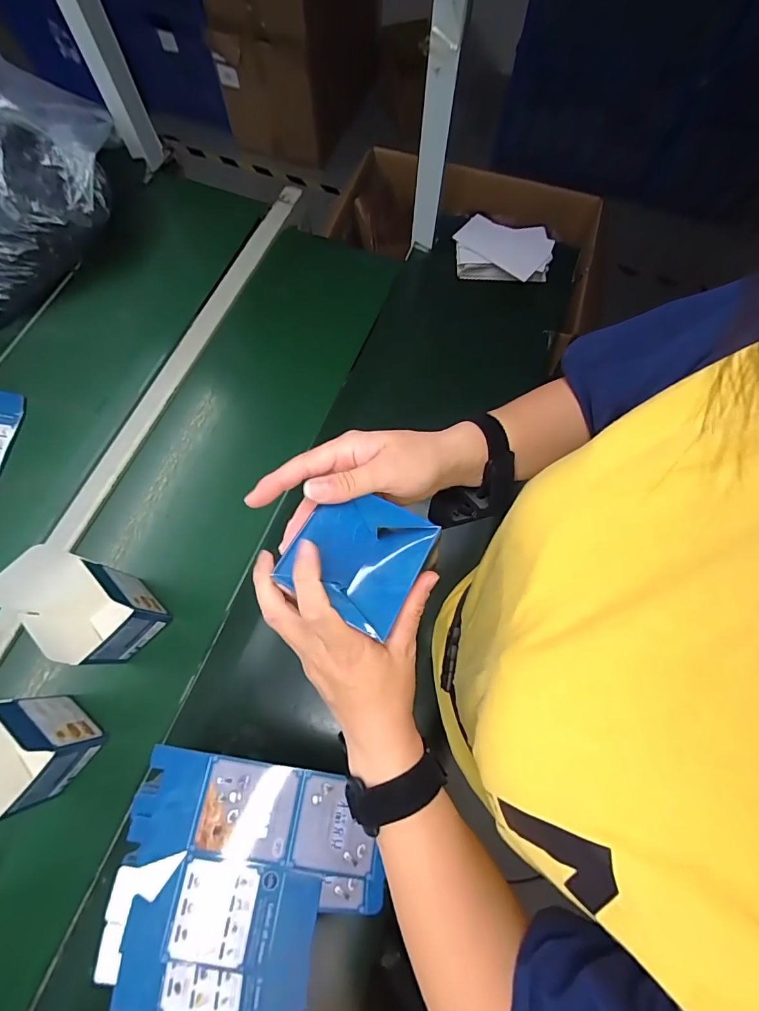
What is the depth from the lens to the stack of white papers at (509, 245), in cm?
80.0
